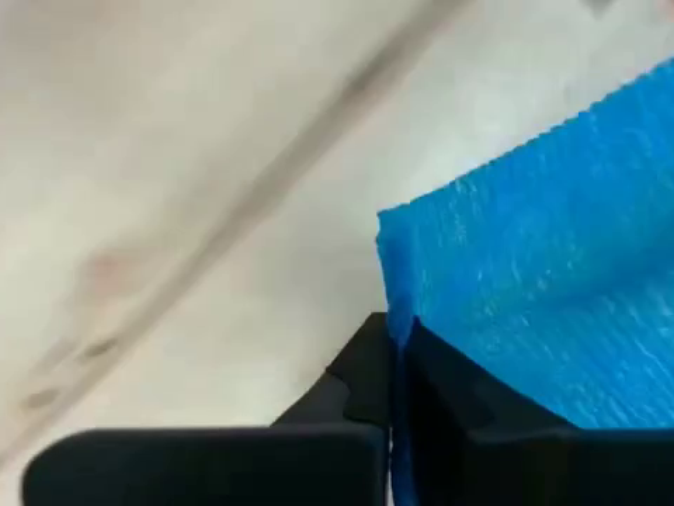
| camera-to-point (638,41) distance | 5.4 inches. |
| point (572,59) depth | 5.4 inches. |
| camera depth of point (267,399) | 5.2 inches. |
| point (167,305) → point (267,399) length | 1.6 inches. |
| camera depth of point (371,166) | 5.3 inches. |
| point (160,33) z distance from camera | 5.3 inches. |
